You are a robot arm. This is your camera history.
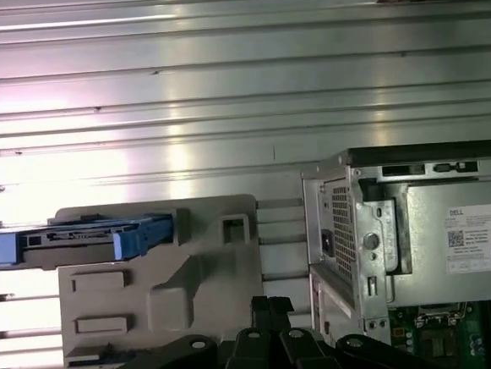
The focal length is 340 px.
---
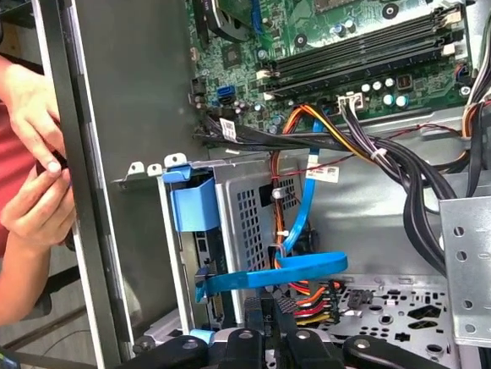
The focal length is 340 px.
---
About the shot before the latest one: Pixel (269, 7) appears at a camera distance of 15.1 inches.
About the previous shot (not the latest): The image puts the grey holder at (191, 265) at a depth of 13.5 inches.
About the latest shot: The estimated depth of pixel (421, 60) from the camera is 9.7 inches.
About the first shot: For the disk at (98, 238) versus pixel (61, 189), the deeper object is pixel (61, 189).
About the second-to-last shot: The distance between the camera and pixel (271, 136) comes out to 14.8 inches.
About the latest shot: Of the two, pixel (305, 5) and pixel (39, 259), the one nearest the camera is pixel (305, 5).
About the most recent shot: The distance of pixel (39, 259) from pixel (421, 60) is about 23.5 inches.
